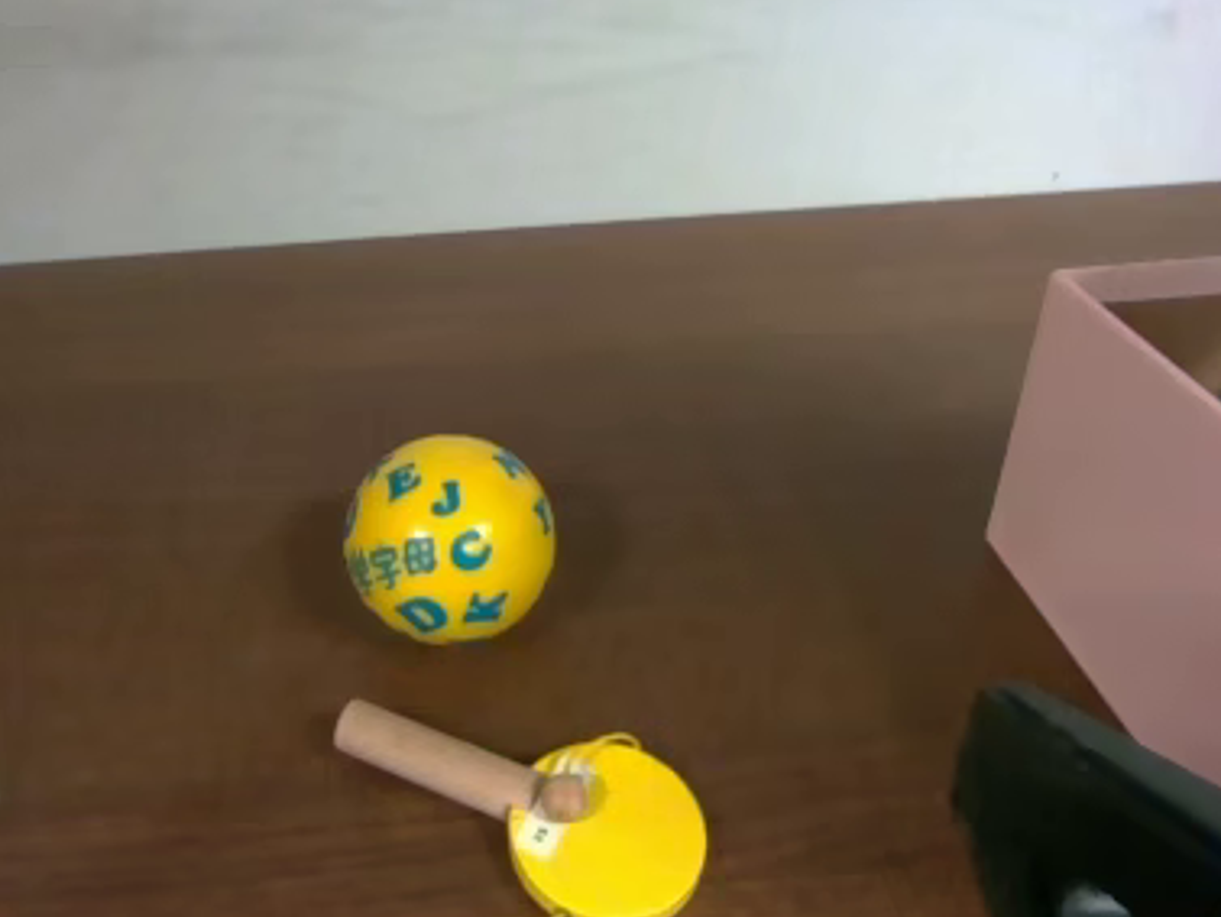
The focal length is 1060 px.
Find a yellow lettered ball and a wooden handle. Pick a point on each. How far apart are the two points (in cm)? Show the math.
Yellow lettered ball: at (448, 526), depth ≈ 30.2 cm
Wooden handle: at (490, 785), depth ≈ 27.5 cm
Offset in the image plane ≈ 6.5 cm
Depth offset = 30.2 - 27.5 = 2.7 cm
Straight-line distance = √(offset in the image plane² + depth offset²) = √(6.5² + 2.7²) = 7.0 cm
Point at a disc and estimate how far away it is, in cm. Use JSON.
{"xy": [607, 866], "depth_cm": 25.6}
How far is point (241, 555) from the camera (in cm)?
38.0
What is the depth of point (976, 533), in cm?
37.0
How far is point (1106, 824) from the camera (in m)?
0.07
